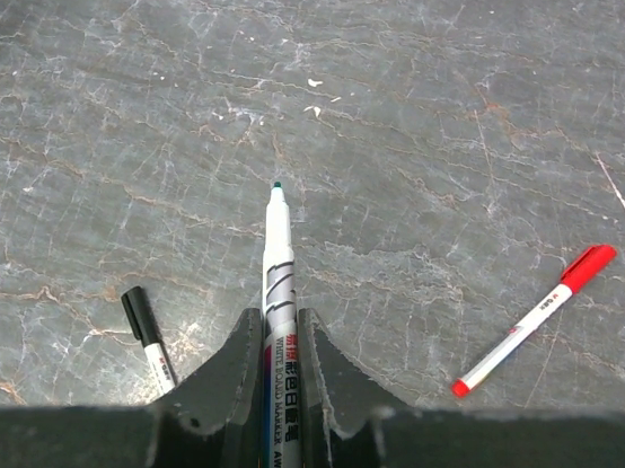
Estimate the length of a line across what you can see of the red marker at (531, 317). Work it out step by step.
Actual size ≈ 14.0 cm
Opposite edges: (452, 391), (608, 246)
Size in pixels = sqrt((608 - 452)^2 + (391 - 246)^2) = 213 px
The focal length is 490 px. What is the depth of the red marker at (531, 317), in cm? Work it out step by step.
Depth = focal length * actual size / size in pixels = 490 * 14.0 / 213 = 32.2 cm
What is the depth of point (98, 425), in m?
0.033
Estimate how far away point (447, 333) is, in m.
0.312
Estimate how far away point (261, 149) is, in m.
0.357
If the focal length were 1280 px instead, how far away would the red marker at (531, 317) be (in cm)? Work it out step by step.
Depth = focal length * actual size / size in pixels = 1280 * 14.0 / 213 = 84.1 cm
